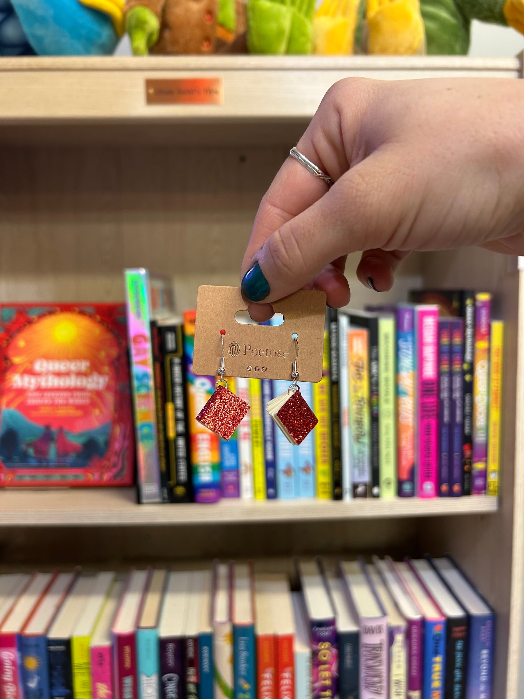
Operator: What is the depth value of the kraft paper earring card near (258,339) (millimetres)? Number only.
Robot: 267
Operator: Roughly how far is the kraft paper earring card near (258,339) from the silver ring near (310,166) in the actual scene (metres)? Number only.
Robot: 0.07
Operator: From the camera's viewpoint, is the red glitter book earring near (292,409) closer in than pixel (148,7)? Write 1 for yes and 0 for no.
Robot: 1
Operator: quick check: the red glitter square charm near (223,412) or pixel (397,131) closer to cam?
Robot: pixel (397,131)
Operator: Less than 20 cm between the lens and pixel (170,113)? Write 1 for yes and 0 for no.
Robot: 0
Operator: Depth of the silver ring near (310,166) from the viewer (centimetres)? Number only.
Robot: 27
